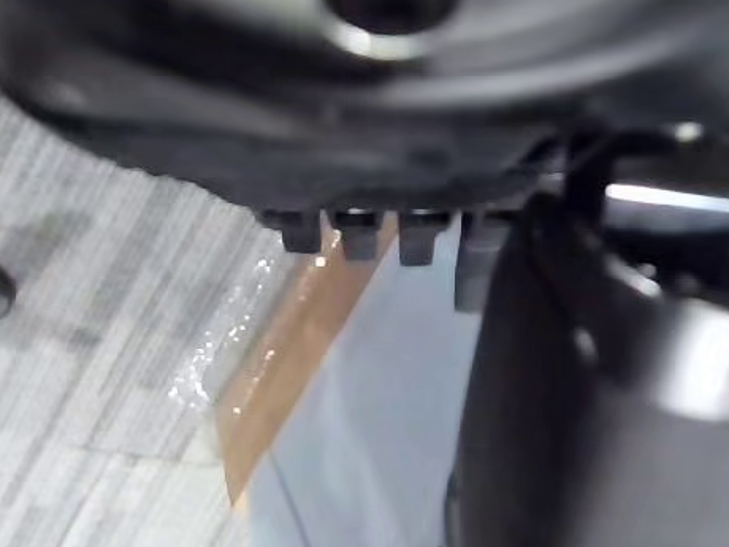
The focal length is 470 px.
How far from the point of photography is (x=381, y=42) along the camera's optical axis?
0.044 meters

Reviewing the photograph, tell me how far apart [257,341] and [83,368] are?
0.239m

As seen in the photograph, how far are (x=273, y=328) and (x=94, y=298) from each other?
237mm

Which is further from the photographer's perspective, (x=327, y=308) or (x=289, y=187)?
(x=327, y=308)

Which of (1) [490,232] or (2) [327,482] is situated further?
(2) [327,482]

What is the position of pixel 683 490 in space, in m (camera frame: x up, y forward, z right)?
(-0.020, 0.042, 0.029)

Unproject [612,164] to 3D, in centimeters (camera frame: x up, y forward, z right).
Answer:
(1.1, 4.8, 2.6)

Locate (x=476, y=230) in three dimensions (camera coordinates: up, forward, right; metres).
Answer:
(0.011, 0.114, 0.028)

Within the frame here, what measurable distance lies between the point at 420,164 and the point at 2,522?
0.981 m

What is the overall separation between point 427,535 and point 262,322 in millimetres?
484

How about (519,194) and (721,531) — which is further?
(519,194)

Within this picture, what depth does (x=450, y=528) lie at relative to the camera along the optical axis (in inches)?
3.05

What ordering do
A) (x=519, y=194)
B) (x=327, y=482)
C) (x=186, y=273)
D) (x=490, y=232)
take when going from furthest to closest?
(x=186, y=273), (x=327, y=482), (x=490, y=232), (x=519, y=194)

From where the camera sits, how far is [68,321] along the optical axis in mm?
659

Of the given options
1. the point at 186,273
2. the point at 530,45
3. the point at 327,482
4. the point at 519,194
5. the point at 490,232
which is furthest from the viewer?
the point at 186,273

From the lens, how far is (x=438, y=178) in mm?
62

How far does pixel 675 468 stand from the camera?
0.041 meters

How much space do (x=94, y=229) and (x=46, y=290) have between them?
103mm

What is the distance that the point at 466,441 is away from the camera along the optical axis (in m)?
0.067

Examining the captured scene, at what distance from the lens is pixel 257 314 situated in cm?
76.2

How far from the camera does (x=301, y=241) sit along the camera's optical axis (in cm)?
12.8

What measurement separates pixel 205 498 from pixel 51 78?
1009mm

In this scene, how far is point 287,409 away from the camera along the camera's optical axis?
0.573m
